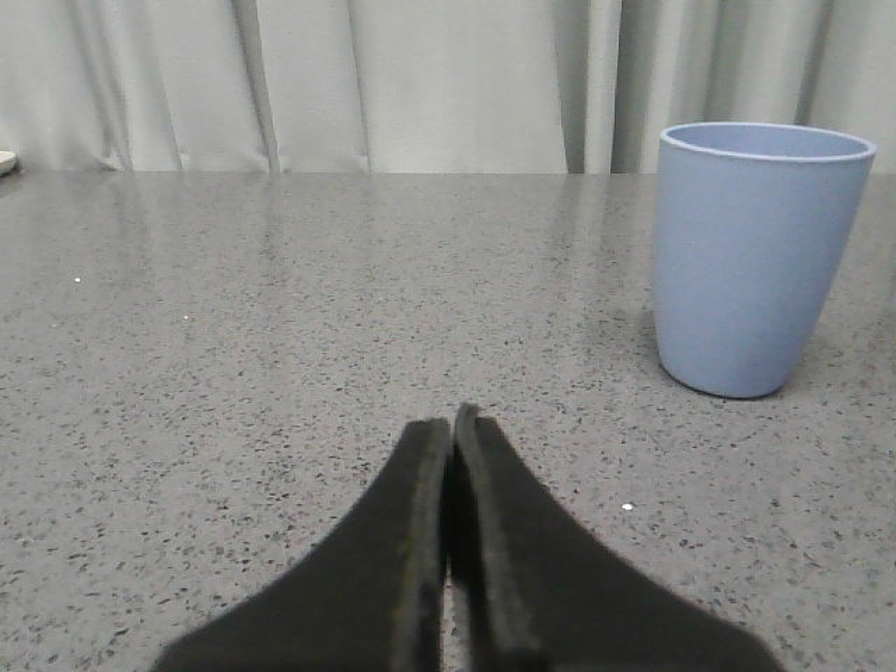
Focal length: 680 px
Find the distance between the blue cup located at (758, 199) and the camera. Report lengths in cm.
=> Maybe 24.8 centimetres.
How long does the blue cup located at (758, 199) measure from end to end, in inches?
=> 4.7 inches end to end.
